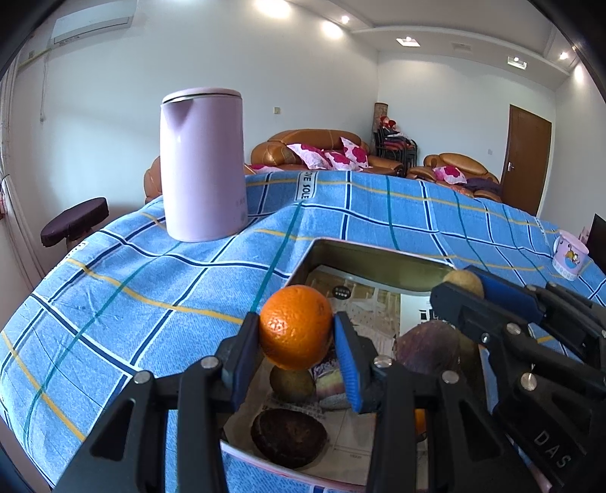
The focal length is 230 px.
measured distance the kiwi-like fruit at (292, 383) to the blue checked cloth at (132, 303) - 7 inches
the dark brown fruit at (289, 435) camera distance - 4 inches
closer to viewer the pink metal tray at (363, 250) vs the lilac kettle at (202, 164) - the pink metal tray
